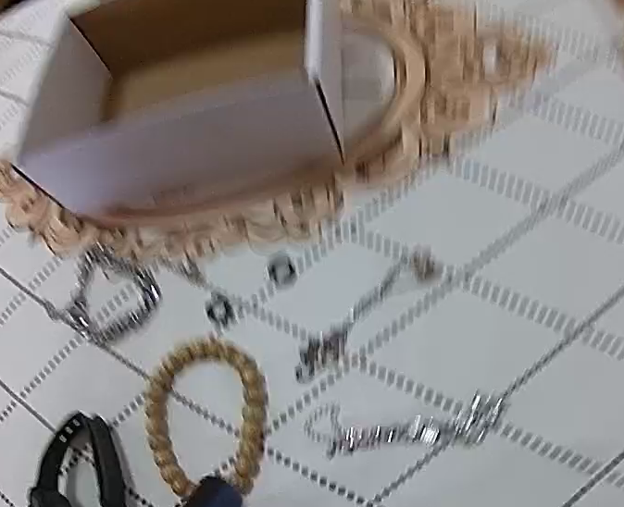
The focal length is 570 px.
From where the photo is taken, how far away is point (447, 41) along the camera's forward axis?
33.1cm

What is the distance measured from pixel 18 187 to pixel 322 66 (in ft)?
0.831

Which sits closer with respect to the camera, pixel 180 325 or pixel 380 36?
pixel 180 325

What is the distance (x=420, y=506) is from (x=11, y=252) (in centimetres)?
31.1

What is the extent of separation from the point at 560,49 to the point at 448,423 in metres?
0.231

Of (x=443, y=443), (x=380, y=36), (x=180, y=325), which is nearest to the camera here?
(x=443, y=443)

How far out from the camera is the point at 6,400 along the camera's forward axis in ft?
1.038

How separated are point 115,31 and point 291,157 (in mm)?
171

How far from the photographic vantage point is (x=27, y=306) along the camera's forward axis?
337 millimetres

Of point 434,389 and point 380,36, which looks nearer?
point 434,389

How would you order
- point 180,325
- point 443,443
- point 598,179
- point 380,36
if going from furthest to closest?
1. point 380,36
2. point 180,325
3. point 598,179
4. point 443,443

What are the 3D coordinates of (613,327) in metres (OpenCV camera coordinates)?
(0.140, 0.033, 0.238)

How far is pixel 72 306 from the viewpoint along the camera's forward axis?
326 mm

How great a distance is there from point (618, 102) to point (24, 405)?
394mm

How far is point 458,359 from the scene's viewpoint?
0.253m

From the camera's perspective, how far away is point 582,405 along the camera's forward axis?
229mm

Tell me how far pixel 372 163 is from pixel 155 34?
0.186m

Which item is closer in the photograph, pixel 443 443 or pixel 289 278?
pixel 443 443

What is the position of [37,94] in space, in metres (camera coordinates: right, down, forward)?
(-0.171, -0.098, 0.311)

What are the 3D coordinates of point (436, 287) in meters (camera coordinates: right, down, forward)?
(0.060, 0.016, 0.270)

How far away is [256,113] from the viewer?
273 millimetres

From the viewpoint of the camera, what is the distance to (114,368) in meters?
0.301

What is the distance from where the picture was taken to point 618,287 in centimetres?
24.5
